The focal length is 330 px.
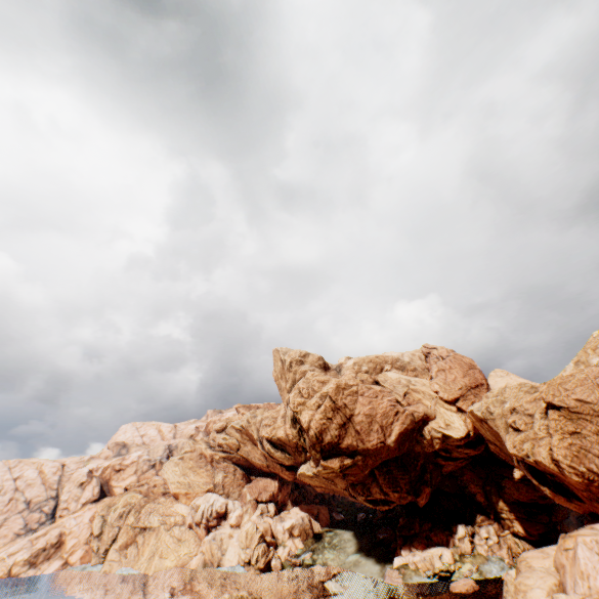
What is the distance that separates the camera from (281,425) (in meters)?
78.3

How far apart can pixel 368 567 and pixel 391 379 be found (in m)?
35.5

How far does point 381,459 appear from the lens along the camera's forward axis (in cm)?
5717

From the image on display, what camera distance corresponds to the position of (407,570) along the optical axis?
185ft

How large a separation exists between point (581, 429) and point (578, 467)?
3.80m

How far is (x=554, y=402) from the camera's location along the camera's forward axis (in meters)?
36.1

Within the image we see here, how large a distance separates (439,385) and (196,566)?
6759 centimetres

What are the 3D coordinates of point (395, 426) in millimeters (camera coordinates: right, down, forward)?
(16497, 22339, 55426)

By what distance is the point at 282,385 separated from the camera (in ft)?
252

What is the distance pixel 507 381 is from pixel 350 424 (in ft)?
148

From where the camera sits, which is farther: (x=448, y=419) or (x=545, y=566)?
(x=448, y=419)

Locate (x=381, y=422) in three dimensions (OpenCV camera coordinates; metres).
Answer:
(14.11, 21.74, 55.72)

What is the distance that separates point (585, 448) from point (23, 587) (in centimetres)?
10550

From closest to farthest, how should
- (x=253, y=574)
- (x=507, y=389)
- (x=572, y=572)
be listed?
(x=572, y=572) < (x=507, y=389) < (x=253, y=574)

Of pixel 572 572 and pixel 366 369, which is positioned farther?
pixel 366 369

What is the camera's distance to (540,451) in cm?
3620

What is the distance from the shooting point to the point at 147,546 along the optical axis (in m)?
78.4

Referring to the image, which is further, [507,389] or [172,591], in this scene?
[172,591]

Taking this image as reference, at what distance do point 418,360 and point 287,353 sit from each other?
31712mm

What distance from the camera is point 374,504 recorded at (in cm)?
6307

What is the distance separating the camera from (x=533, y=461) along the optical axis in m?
37.0

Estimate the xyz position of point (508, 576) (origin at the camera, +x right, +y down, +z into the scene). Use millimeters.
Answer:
(23191, 31181, 35487)

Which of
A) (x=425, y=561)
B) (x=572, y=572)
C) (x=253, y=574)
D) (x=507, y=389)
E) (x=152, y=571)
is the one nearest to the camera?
(x=572, y=572)
